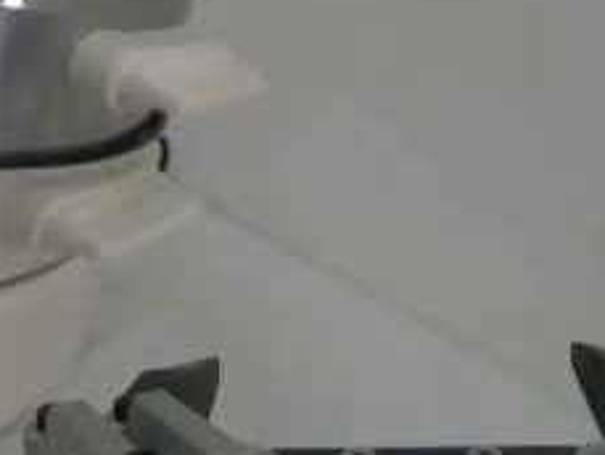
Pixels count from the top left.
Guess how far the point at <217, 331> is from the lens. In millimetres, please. About 549 mm.
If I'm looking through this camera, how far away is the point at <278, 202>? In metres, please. The camera is 0.681 m from the point at <278, 202>.
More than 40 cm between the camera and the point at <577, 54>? yes
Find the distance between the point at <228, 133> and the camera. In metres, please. Around 0.687 m.
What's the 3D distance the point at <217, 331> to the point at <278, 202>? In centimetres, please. Roughly 16.0 cm.
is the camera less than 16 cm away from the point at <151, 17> no
